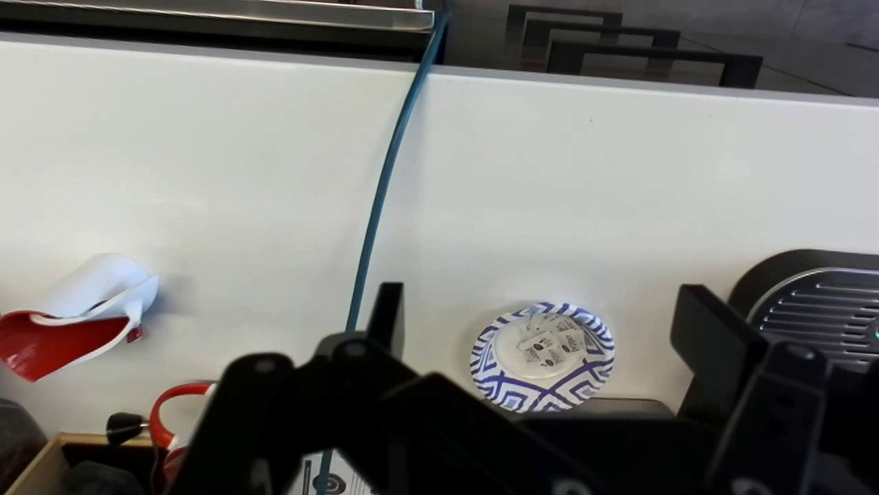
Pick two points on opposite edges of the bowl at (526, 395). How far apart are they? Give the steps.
Physical size ≈ 14.8 cm
Opposite edges: (470, 361), (614, 352)
Size in pixels = √((614 - 470)² + (361 - 352)²) = 144 px
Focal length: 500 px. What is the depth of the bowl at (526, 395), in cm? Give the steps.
Distance from the camera = focal length × physical size / size in pixels = 500 × 14.8 / 144 = 51.4 cm
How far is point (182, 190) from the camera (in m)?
0.480
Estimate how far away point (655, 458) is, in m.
0.086
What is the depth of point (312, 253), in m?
0.511
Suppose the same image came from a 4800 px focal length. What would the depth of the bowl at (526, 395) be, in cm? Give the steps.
Distance from the camera = focal length × physical size / size in pixels = 4800 × 14.8 / 144 = 493.3 cm
